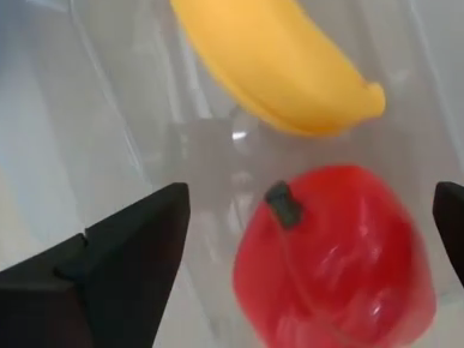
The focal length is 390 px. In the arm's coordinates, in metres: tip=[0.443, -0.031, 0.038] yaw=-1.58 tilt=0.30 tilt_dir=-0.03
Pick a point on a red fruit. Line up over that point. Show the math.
Red fruit: at (331, 255)
Spot straight below the gripper: (316, 203)
Gap right in the image: about 0.001 m
Gap up in the image: about -0.008 m
Image right, in the arm's axes = (cos(yaw), sin(yaw)) = (cos(-1.58), sin(-1.58)) = (-0.009, -1.000)
Image up, in the arm's axes = (-sin(yaw), cos(yaw)) = (1.000, -0.009)
Move = gap right * image right + gap up * image up = 0.001 * (-0.009, -1.000) + (-0.008) * (1.000, -0.009) = (-0.008, -0.001) m
Target = tip + move = (0.443, -0.031) + (-0.008, -0.001) = (0.435, -0.032) m
Distance to move = sqrt((-0.008)^2 + (-0.001)^2) = 0.008 m
Lined up before the move (within 0.02 m)? 0.008 < 0.02, so yes
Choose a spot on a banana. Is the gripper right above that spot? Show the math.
Banana: at (258, 30)
Spot straight below the gripper: (316, 203)
Gap right in the image: about -0.016 m
Gap up in the image: about 0.047 m
Image right, in the arm's axes = (cos(yaw), sin(yaw)) = (cos(-1.58), sin(-1.58)) = (-0.009, -1.000)
Image up, in the arm's axes = (-sin(yaw), cos(yaw)) = (1.000, -0.009)
Move = gap right * image right + gap up * image up = -0.016 * (-0.009, -1.000) + 0.047 * (1.000, -0.009) = (0.047, 0.016) m
Target = tip + move = (0.443, -0.031) + (0.047, 0.016) = (0.490, -0.015) m
Distance to move = sqrt(0.047^2 + 0.016^2) = 0.050 m
Lined up (within 0.02 m)? 0.050 >= 0.02, so no
